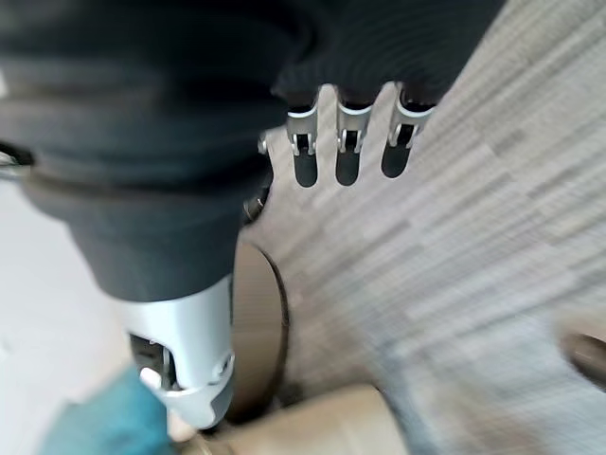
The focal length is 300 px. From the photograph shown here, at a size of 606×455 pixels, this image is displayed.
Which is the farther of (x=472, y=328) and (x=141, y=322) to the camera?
(x=472, y=328)

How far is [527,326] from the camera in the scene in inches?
20.79

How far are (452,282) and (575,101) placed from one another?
376 mm

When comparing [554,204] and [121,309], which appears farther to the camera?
[554,204]

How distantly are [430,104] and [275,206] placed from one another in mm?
906

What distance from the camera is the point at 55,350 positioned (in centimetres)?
104.7

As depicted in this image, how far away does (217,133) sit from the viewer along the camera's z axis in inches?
1.91

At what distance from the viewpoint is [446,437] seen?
59.6 cm

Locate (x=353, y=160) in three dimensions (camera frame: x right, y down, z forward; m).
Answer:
(0.041, -0.051, 0.188)

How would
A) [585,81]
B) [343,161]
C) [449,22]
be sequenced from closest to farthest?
[449,22] < [343,161] < [585,81]

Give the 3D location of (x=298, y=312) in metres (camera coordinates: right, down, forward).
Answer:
(0.029, 0.212, 0.896)

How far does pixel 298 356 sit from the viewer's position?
87.5cm

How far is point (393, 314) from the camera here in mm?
696

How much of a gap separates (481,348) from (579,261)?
221mm

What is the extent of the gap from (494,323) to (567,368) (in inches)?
4.63

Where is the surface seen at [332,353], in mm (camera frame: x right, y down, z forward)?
(117, 297, 797)

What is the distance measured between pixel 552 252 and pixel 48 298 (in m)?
1.505

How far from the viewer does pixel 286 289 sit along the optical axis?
3.101 ft

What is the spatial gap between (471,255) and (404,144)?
526 mm

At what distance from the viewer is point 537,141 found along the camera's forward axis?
53.8cm

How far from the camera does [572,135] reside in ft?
1.655

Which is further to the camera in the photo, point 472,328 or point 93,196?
point 472,328

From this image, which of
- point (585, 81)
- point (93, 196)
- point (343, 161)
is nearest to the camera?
point (93, 196)
